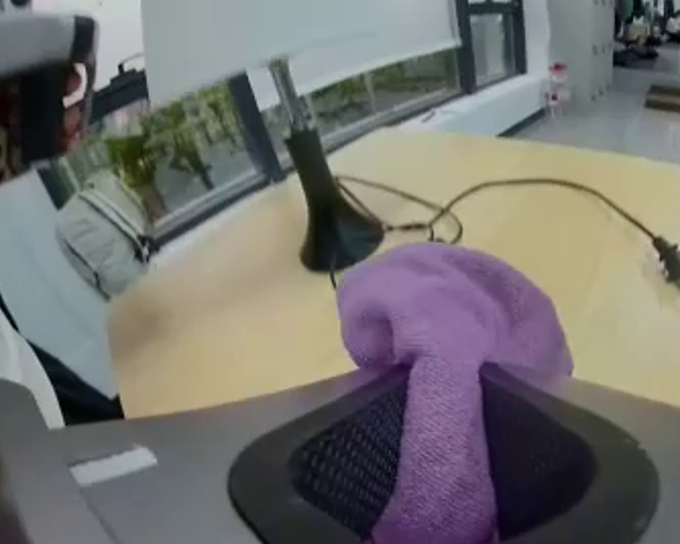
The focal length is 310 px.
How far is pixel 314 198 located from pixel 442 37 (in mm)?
2259

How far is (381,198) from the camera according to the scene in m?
0.400

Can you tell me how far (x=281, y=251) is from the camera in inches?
15.39

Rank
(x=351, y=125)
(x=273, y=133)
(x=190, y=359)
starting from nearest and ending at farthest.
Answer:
1. (x=190, y=359)
2. (x=273, y=133)
3. (x=351, y=125)

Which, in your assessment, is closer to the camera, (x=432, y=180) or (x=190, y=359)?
(x=190, y=359)

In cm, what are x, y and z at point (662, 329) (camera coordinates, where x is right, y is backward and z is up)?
(22.0, -14.3, -5.4)

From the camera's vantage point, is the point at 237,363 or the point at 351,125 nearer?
the point at 237,363

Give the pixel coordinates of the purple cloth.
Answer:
(448, 310)

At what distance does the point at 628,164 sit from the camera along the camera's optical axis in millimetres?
269

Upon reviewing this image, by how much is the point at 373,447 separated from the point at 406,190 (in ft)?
1.179

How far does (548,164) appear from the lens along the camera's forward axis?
1.086 ft

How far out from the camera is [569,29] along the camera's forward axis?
1.574 metres

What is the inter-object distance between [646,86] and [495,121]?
235.7cm

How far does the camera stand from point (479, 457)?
3.28 inches

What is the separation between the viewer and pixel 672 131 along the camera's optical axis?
1.334 meters

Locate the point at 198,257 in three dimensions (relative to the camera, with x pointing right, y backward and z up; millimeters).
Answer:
(-202, -453, 16)

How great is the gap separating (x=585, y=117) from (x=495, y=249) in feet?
9.622

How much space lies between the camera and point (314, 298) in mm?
309
